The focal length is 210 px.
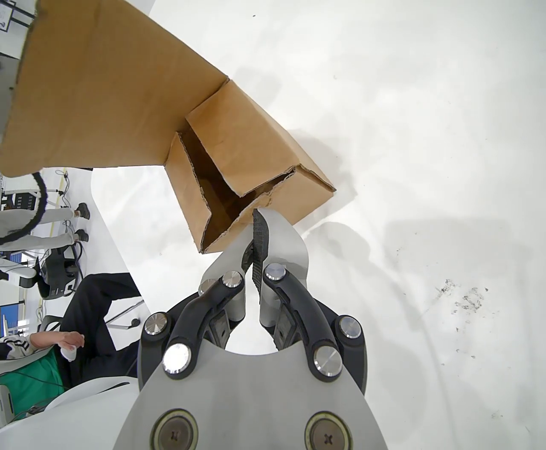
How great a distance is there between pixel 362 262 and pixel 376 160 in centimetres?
7.6

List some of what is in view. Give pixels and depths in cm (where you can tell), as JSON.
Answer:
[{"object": "seated person", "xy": [64, 341]}, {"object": "carton", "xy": [238, 140], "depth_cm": 11.5}]

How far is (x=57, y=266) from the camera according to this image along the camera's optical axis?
220.3cm

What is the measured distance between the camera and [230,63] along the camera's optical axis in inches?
9.18

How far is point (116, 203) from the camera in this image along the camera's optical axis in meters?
0.382

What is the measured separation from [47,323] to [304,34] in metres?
1.545

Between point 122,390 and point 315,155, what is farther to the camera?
point 122,390

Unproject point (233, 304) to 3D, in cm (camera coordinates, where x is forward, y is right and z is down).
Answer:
(8.2, -1.2, 3.6)

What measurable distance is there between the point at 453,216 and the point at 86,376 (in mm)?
1255

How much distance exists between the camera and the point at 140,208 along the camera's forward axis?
1.092ft

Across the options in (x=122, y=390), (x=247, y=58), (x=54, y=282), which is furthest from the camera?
(x=54, y=282)

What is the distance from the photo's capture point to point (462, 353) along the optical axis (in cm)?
11.4

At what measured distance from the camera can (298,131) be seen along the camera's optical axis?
0.601 feet

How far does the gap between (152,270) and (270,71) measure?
306 mm

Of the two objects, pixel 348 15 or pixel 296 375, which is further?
pixel 348 15

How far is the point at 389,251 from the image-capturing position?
0.463 feet

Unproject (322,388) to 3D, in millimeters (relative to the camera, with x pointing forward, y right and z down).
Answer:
(53, 16, 46)

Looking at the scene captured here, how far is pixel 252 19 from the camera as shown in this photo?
21.8 centimetres
